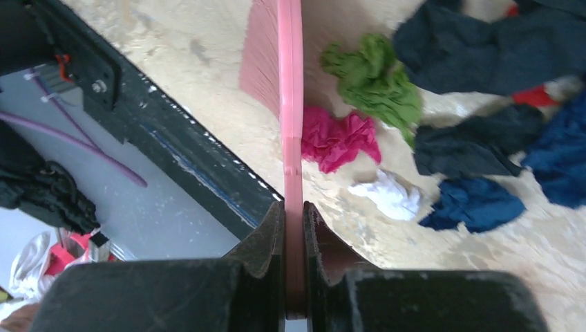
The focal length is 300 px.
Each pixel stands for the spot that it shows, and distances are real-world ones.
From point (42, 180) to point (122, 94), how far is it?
0.361 m

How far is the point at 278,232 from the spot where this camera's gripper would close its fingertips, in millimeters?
48

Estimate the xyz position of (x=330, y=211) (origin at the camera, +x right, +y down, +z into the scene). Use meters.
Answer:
(0.030, 0.039, 0.282)

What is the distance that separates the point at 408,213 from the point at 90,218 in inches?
24.35

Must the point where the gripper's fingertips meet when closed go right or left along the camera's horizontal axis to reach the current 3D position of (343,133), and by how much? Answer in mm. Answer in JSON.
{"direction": "right", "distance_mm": 33}

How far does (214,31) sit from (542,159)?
0.229 meters

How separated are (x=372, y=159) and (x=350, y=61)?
0.251 ft

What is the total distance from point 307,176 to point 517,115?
6.25 inches

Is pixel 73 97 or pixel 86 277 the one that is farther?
pixel 73 97

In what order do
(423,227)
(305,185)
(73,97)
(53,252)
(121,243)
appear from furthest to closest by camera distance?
(53,252)
(121,243)
(73,97)
(305,185)
(423,227)

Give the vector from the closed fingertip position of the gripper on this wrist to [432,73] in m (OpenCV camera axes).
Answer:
(0.070, -0.075, 0.003)

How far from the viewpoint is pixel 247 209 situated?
335 mm

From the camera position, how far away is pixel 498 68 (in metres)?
0.136

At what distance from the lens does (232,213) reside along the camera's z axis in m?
0.351

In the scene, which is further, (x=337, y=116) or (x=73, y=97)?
(x=73, y=97)

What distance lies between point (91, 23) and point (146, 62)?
2.74 inches

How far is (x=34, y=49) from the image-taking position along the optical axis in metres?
0.293

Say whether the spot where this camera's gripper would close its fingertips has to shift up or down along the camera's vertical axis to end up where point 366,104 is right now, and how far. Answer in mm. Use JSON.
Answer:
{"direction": "up", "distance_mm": 69}

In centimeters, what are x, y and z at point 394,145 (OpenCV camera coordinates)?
(6.7, -1.7, 21.1)

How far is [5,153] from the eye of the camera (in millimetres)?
504

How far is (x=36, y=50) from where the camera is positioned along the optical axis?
0.295 meters

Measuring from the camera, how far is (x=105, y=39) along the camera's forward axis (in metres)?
0.291

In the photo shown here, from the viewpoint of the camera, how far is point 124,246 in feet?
2.071

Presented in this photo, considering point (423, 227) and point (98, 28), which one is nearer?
point (423, 227)

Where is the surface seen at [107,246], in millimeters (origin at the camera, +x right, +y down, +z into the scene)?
(-438, 175, 680)

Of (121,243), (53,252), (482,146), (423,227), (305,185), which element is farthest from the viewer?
(53,252)

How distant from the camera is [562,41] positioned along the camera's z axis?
4.90 inches
